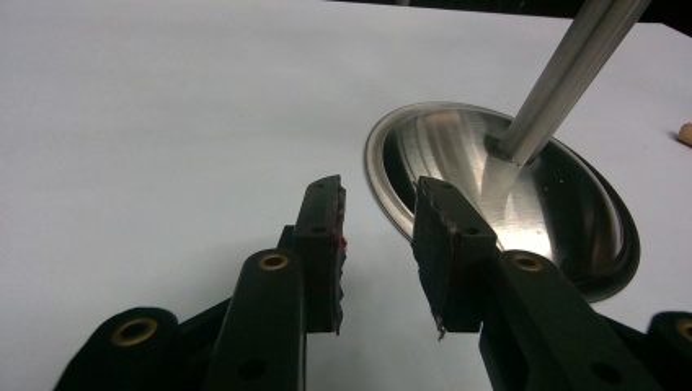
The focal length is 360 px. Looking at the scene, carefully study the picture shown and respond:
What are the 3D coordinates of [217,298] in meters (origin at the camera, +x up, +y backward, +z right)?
(-0.036, -0.122, -0.044)

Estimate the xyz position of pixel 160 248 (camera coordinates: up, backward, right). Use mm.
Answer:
(-20, -131, -69)

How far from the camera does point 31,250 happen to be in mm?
122

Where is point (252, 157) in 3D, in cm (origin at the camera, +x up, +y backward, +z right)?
(1.9, -17.5, -4.6)

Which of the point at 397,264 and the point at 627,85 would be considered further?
the point at 627,85

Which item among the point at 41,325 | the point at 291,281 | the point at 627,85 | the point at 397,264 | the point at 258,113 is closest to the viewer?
the point at 291,281

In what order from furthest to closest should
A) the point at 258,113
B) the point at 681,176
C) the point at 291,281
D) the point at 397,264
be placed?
1. the point at 681,176
2. the point at 258,113
3. the point at 397,264
4. the point at 291,281

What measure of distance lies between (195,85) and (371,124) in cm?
10.7

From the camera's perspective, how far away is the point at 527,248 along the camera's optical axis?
0.523ft

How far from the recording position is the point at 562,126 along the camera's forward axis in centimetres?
25.3

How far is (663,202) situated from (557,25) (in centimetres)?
32.3

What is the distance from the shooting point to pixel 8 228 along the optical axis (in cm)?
12.6

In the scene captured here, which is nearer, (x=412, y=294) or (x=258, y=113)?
(x=412, y=294)

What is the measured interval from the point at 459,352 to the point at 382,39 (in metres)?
0.26

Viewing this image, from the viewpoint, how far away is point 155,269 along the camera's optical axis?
125mm

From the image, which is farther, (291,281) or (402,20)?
(402,20)

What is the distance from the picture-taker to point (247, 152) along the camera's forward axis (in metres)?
0.18

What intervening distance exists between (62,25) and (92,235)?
18.4cm

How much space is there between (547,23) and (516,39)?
0.364ft

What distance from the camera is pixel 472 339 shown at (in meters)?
0.13

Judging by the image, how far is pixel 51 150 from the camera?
0.508ft

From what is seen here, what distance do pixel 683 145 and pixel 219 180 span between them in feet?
1.08

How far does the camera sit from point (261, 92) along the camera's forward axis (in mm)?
215
